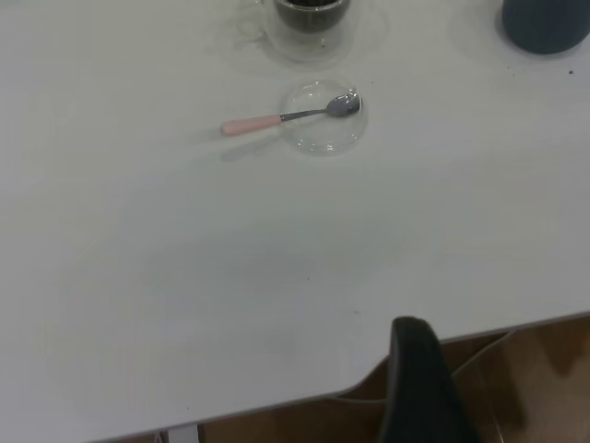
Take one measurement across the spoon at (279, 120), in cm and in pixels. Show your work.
Actual span ≈ 13.8 cm
Edges: (223, 134), (361, 101)
Span in pixels = √((361 - 223)² + (134 - 101)²) = 142 px
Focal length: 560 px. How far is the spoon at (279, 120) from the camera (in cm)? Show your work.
Depth = focal length · actual span / span in pixels = 560 · 13.8 / 142 = 54.4 cm
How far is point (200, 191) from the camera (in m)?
0.521
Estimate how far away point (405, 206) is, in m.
0.510
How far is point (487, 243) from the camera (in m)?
0.494
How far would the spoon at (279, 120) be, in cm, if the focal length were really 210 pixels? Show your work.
Depth = focal length · actual span / span in pixels = 210 · 13.8 / 142 = 20.4 cm
